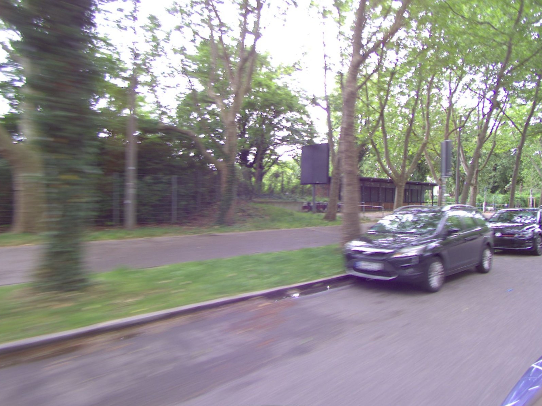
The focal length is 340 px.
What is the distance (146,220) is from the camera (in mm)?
15275

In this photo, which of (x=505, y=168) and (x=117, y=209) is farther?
(x=505, y=168)

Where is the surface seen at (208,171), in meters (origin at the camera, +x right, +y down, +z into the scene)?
(-3.50, -1.69, 18.89)

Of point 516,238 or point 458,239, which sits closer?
point 458,239

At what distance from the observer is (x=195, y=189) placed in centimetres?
1761

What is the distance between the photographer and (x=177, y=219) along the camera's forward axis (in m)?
16.0

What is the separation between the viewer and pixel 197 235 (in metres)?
12.2

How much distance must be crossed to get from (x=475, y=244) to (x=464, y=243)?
536 mm

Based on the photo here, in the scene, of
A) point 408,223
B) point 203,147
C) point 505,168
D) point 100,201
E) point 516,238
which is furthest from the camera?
point 505,168

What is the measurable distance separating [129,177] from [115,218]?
2.41 meters

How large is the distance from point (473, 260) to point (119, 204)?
511 inches

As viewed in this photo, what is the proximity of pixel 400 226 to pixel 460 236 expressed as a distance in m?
1.60

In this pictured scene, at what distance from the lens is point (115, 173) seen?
1542 centimetres

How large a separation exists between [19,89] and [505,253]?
493 inches

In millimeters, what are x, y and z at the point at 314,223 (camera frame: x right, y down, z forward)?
(2248, 1004, 17382)

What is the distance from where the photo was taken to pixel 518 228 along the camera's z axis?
34.0 ft

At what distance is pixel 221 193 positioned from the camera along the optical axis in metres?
15.2

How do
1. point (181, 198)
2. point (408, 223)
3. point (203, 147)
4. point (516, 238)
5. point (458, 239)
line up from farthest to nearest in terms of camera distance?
point (181, 198) → point (203, 147) → point (516, 238) → point (408, 223) → point (458, 239)

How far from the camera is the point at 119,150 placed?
1352 centimetres

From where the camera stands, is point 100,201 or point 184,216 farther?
point 184,216

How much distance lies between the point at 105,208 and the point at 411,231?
38.5 feet

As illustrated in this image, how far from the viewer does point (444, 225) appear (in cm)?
635

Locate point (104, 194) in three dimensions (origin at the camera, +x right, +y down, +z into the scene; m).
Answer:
(-7.04, -0.33, 14.22)
